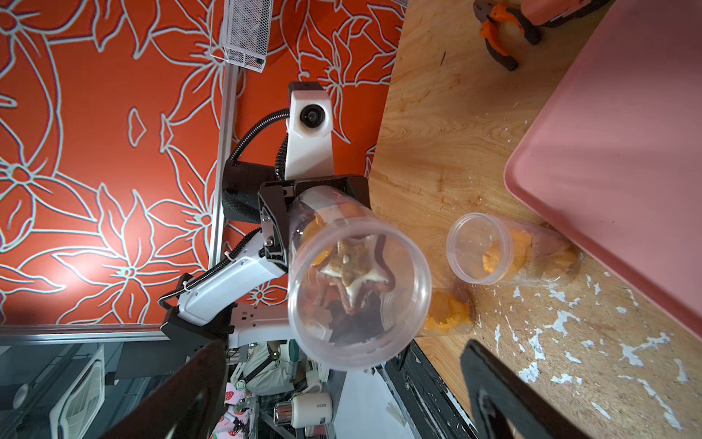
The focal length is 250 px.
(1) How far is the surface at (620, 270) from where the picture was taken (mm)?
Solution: 221 millimetres
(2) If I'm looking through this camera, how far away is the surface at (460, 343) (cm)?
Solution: 38 centimetres
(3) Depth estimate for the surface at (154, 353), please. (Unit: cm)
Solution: 82 centimetres
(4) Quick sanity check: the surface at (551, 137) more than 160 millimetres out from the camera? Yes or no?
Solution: yes
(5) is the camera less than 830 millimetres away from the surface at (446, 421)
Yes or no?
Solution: yes
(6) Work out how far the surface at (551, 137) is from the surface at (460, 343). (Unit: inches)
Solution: 12 inches
